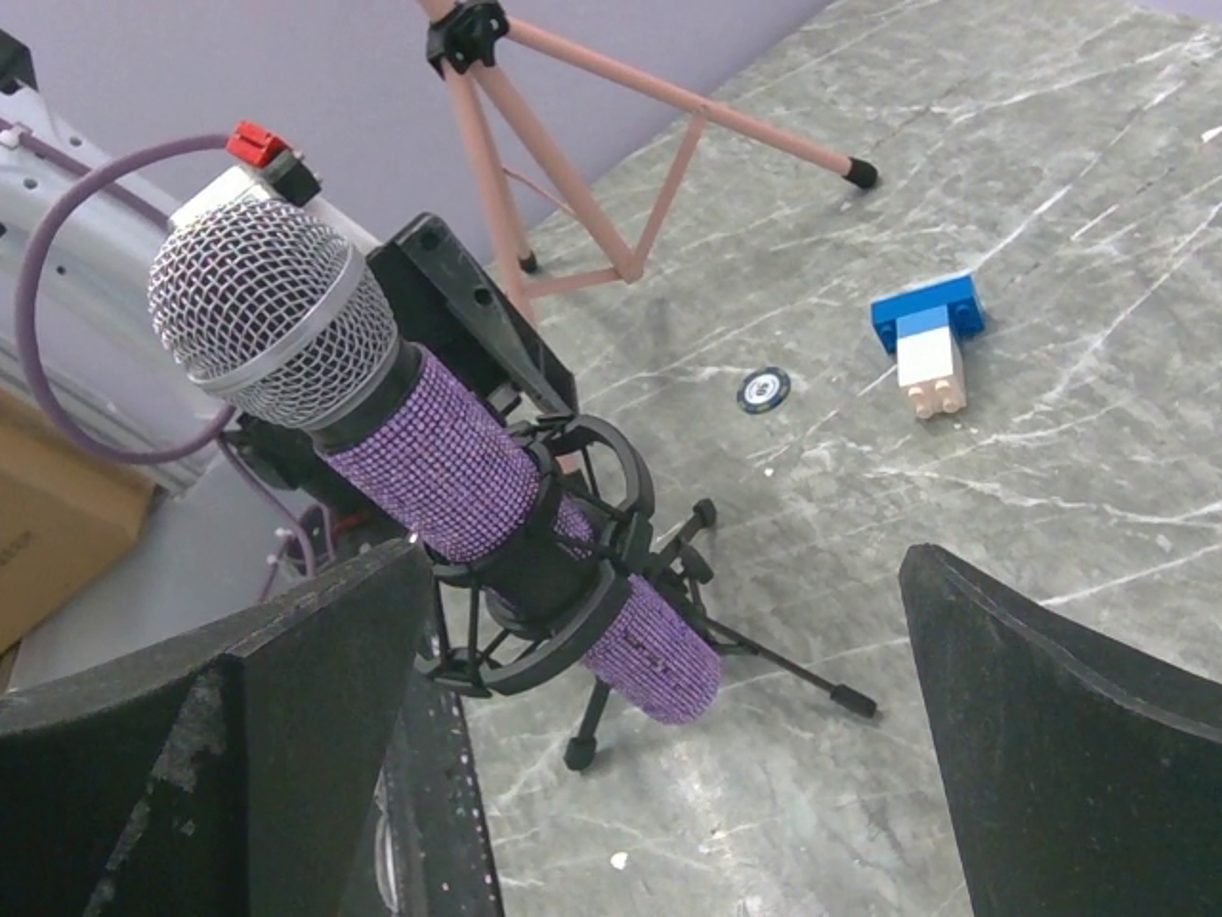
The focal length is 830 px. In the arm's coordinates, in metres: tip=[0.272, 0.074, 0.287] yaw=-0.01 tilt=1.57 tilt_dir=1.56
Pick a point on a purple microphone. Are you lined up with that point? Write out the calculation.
Purple microphone: pixel (270, 310)
Going straight down, the gripper lands at: (997, 893)
Error right in the image ≈ -0.096 m
Error up in the image ≈ 0.082 m
Image right, in the arm's axes = (cos(yaw), sin(yaw)) = (cos(-0.01), sin(-0.01)) = (1.000, -0.010)
Image up, in the arm's axes = (-sin(yaw), cos(yaw)) = (0.010, 1.000)
Move = error right · image right + error up · image up = -0.096 · (1.000, -0.010) + 0.082 · (0.010, 1.000) = (-0.095, 0.083) m
Goal = tip + move = (0.272, 0.074) + (-0.095, 0.083) = (0.177, 0.157) m
Length of the move = √((-0.095)² + 0.083²) = 0.126 m
Lined up (within 0.02 m)? 0.126 ≥ 0.02, so no
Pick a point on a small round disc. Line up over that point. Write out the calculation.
Small round disc: pixel (764, 390)
Going straight down, the gripper lands at: (997, 893)
Error right in the image ≈ -0.084 m
Error up in the image ≈ 0.330 m
Image right, in the arm's axes = (cos(yaw), sin(yaw)) = (cos(-0.01), sin(-0.01)) = (1.000, -0.010)
Image up, in the arm's axes = (-sin(yaw), cos(yaw)) = (0.010, 1.000)
Move = error right · image right + error up · image up = -0.084 · (1.000, -0.010) + 0.330 · (0.010, 1.000) = (-0.081, 0.331) m
Goal = tip + move = (0.272, 0.074) + (-0.081, 0.331) = (0.191, 0.405) m
Length of the move = √((-0.081)² + 0.331²) = 0.341 m
Lined up already (within 0.02 m)? 0.341 ≥ 0.02, so no
